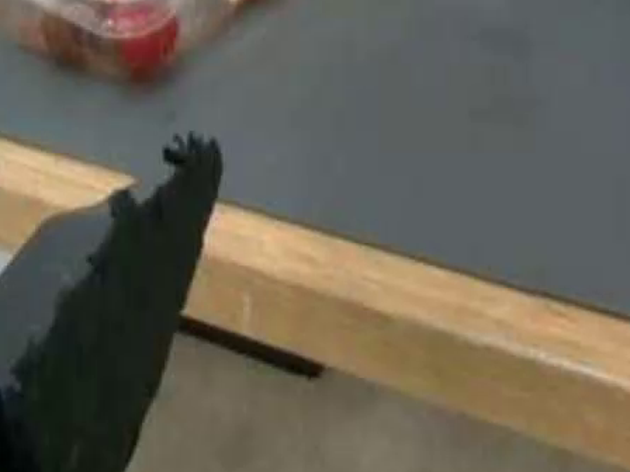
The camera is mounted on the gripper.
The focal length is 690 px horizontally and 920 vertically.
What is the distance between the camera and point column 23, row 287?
About 3.6 inches
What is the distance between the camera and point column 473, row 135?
About 10.3 inches
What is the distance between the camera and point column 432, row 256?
About 8.6 inches
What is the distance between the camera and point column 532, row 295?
About 8.1 inches
